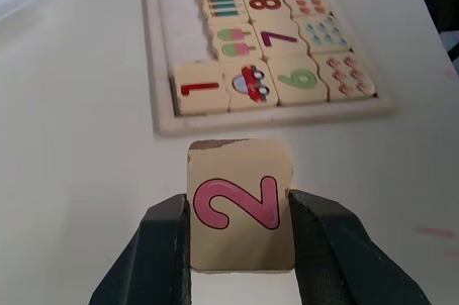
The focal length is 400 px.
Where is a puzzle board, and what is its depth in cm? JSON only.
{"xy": [254, 46], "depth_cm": 23.8}
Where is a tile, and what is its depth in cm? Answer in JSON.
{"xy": [298, 85], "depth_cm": 22.0}
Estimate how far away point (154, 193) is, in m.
0.183
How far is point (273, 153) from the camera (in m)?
0.101
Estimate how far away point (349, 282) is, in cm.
6.4
